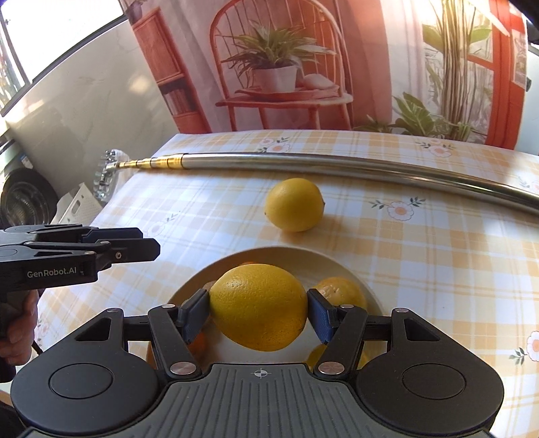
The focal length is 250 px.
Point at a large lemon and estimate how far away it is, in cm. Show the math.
Pixel: (257, 303)
Edge pixels: (210, 307), (307, 307)
Apparent size = 307 - 210 = 97 px
Physical size ≈ 4.9 cm
Depth = focal length × physical size / apparent size = 250 × 4.9 / 97 = 12.6 cm
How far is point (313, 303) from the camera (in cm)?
11.6
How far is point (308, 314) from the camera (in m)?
0.12
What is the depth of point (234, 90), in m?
0.73
